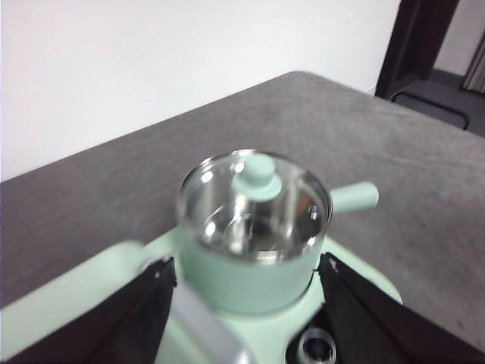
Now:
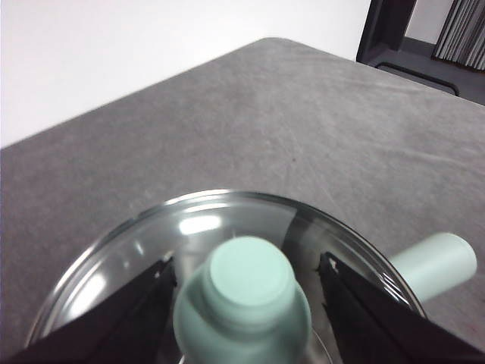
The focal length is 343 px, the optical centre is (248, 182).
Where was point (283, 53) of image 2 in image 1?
[305, 83]
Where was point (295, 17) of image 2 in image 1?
[318, 55]
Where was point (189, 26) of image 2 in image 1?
[236, 63]
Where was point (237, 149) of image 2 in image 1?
[264, 147]
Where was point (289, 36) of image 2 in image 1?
[313, 69]
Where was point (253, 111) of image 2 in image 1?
[277, 123]
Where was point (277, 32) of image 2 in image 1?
[303, 66]
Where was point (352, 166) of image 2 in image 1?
[342, 162]
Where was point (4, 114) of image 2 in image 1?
[119, 117]
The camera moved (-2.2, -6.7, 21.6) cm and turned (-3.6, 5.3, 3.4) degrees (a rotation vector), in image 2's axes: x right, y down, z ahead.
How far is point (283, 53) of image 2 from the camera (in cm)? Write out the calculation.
In image 1: (305, 83)
Lens distortion: small
Corrected for the turn = (305, 83) rotated by (3.6, -5.3, -3.4) degrees = (267, 58)
Shift in x = 267 - 283 = -16 px
Pixels from centre = 267 - 248 = 19 px
Depth = (focal length · move right - pixels from centre · move ahead) / shift = (343 · (-2.2) - 19 · 21.6) / (-16) = (-754.6 - 410.4) / (-16) = -1165 / (-16) = 72.8 cm
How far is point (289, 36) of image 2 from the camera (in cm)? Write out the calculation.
In image 1: (313, 69)
Lens distortion: small
Corrected for the turn = (313, 69) rotated by (3.6, -5.3, -3.4) degrees = (274, 43)
Shift in x = 274 - 289 = -15 px
Pixels from centre = 274 - 248 = 26 px
Depth = (focal length · move right - pixels from centre · move ahead) / shift = (343 · (-2.2) - 26 · 21.6) / (-15) = (-754.6 - 561.6) / (-15) = -1316.2 / (-15) = 87.7 cm
